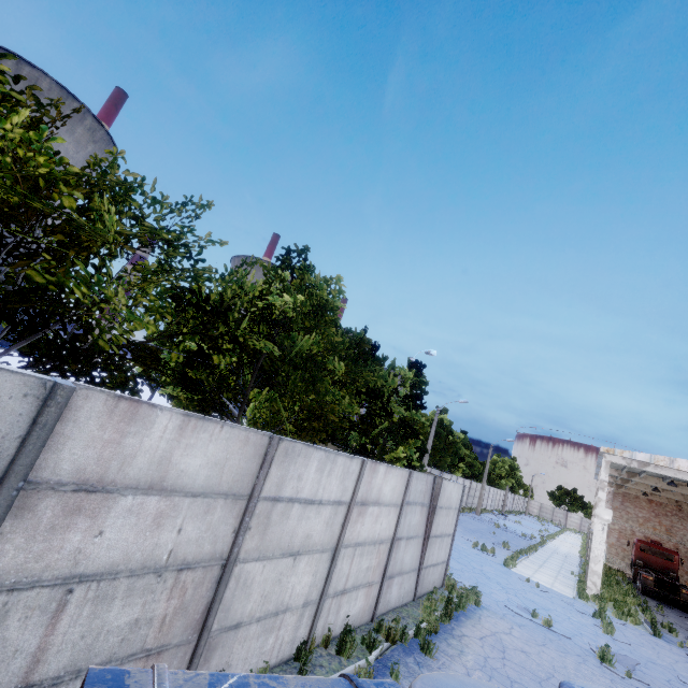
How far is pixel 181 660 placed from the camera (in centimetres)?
450

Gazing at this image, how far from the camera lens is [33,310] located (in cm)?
473

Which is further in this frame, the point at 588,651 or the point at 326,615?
the point at 588,651

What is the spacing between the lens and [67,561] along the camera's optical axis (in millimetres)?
3389

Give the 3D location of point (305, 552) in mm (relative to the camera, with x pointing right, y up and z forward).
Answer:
(-692, -3770, 6234)

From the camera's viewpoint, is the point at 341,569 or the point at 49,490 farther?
the point at 341,569

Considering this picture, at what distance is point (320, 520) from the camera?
647 cm

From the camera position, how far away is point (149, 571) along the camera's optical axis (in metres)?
4.05

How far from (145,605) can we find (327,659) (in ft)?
14.6

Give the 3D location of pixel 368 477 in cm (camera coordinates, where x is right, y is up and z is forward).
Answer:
(55, -302, 777)

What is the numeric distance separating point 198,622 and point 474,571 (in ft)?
53.0

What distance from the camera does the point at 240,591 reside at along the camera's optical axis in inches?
202

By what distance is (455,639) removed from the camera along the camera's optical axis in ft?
30.1

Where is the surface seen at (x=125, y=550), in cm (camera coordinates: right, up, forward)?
(-242, -229, 381)

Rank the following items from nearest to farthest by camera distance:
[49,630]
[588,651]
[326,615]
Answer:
[49,630] → [326,615] → [588,651]

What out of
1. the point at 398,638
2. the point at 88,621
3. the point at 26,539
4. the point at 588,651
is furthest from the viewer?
the point at 588,651

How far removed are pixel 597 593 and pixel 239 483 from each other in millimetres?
23333

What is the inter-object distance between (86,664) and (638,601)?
30056 millimetres

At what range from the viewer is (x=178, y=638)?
14.6 ft

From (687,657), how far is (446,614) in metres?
13.2

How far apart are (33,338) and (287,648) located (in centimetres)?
661

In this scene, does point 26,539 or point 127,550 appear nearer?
point 26,539

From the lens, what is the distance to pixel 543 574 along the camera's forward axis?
21.1 m
